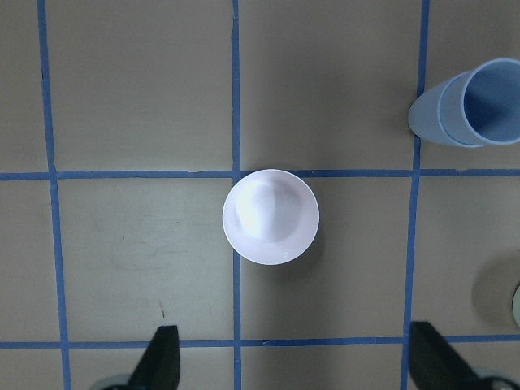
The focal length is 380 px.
Question: Could you tell me the width of the cup at pixel x=271, y=211? A rough figure will do.
Answer: Somewhere near 5 inches.

